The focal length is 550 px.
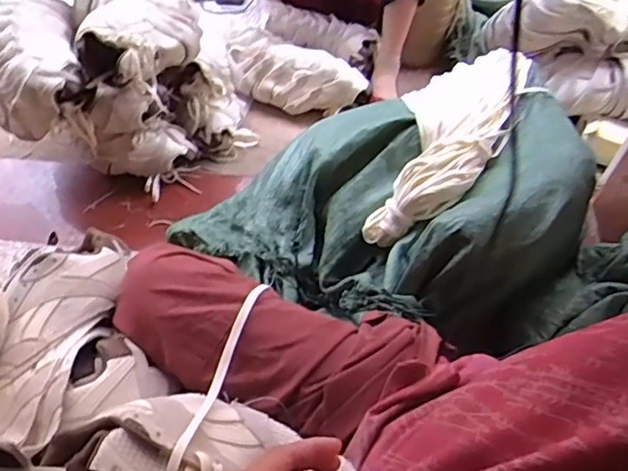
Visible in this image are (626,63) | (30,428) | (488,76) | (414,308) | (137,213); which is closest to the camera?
(30,428)

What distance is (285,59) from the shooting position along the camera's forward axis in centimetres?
139.0

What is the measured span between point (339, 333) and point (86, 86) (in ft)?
2.468

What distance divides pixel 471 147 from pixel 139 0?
2.200ft

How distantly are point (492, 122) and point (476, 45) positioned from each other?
0.757 metres

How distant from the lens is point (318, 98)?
53.67 inches

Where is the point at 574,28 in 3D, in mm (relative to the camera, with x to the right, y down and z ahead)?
(634, -504, 1335)

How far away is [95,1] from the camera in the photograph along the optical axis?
1.056 meters

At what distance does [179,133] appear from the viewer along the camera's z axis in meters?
1.170

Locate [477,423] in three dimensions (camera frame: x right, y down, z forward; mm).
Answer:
(87, 100, 293)

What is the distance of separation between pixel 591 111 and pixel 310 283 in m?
0.878

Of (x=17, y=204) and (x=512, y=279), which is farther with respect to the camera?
(x=17, y=204)

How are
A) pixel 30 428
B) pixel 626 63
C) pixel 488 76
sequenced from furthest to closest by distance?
pixel 626 63 → pixel 488 76 → pixel 30 428

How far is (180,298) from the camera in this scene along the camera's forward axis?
51.7 centimetres

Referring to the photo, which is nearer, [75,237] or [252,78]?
[75,237]

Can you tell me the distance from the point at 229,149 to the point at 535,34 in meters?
0.816

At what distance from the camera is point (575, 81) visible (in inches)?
54.16

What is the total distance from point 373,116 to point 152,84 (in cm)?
41.9

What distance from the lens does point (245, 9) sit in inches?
71.30

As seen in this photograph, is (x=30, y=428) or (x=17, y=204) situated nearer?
(x=30, y=428)

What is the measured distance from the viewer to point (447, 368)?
0.484 metres

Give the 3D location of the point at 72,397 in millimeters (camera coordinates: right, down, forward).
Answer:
(-211, 141, 480)

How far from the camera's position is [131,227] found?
1.116 m
